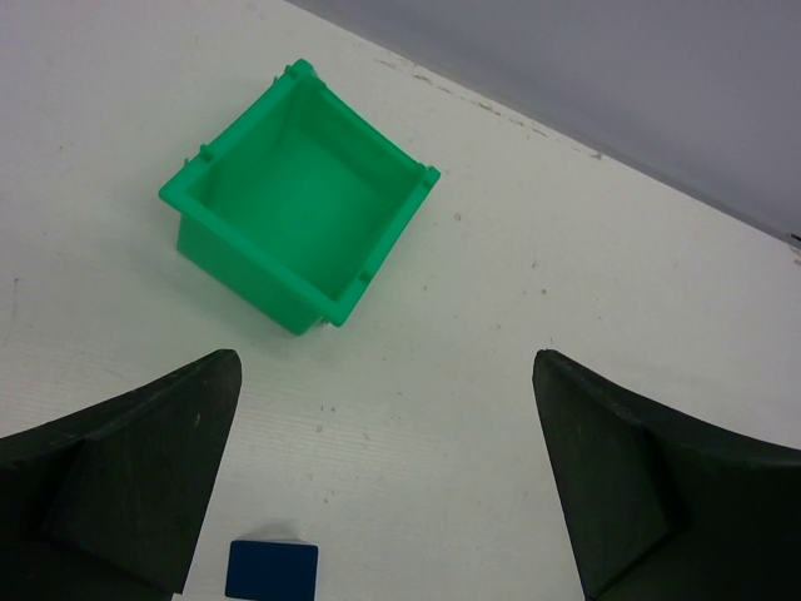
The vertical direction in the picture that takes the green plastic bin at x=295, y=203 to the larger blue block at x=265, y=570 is down.
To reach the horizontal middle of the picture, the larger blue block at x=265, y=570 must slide right.
